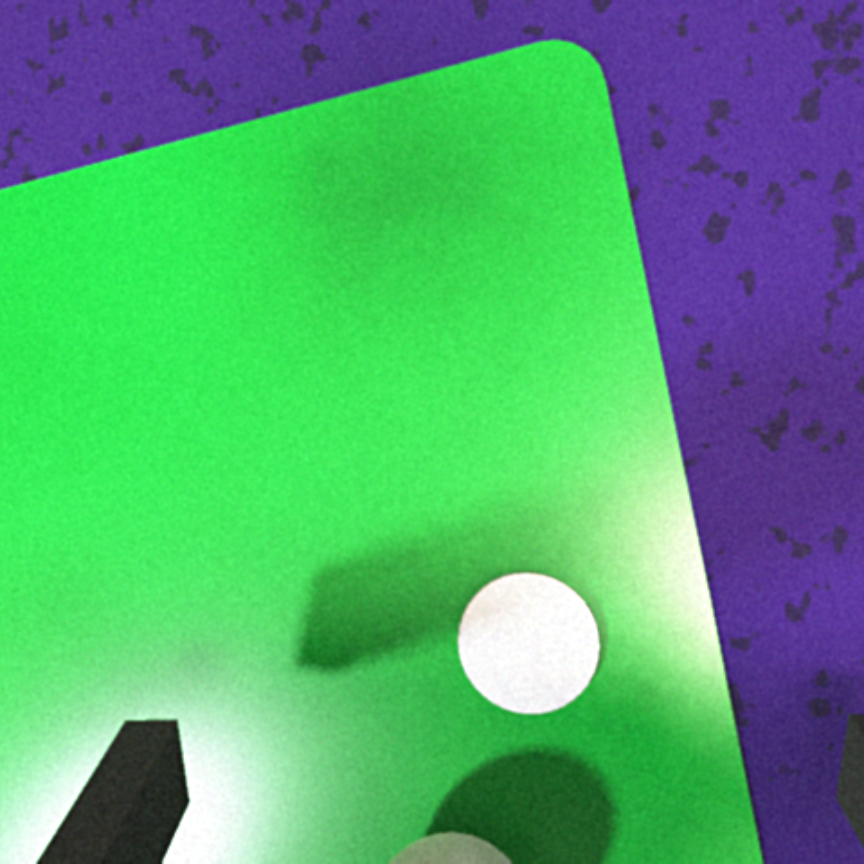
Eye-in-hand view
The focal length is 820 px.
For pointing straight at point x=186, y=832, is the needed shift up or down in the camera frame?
Down
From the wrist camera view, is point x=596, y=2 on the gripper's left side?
No
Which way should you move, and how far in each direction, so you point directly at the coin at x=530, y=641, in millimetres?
Right by 3 mm and up by 8 mm
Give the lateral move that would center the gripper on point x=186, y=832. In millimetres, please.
Left by 54 mm
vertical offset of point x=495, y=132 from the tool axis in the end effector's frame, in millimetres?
Up by 82 mm
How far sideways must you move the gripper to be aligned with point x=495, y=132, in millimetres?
Left by 2 mm
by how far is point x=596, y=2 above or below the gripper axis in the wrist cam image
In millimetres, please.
Up by 101 mm
